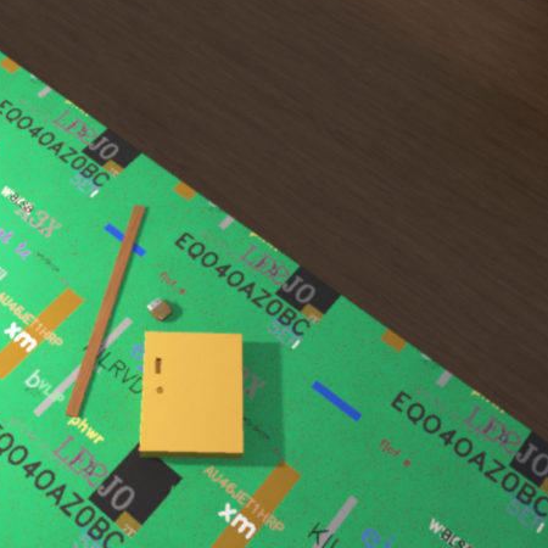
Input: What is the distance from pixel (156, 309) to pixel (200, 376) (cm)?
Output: Roughly 11 centimeters
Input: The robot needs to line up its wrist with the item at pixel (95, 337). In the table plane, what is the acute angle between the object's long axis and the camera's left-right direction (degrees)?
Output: Roughly 79 deg
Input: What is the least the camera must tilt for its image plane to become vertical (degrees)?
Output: Roughly 60 deg
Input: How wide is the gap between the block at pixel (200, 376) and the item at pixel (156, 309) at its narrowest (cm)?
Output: Roughly 2 centimeters
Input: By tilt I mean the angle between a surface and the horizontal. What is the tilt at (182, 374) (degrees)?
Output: Roughly 0 deg
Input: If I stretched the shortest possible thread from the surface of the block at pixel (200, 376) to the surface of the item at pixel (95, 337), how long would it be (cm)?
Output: Roughly 5 centimeters
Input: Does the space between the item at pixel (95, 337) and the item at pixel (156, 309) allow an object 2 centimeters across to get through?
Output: Yes
